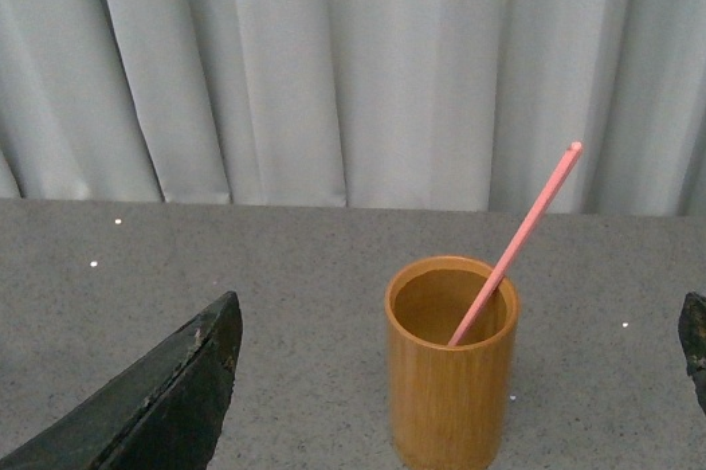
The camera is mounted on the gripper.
Operator: Which side would I find the salmon-pink chopstick seen at (573, 152) on relative to my fingers, left or right?
(A) left (B) right
Robot: B
Operator: How far to the side of the end effector does the wooden holder seen at (448, 391) lie?
Robot: 1.6 centimeters right
Operator: Camera-to-salmon-pink chopstick seen at (573, 152) range?
(A) 30.8 centimeters (B) 6.5 centimeters (C) 14.2 centimeters (D) 3.0 centimeters
Robot: A
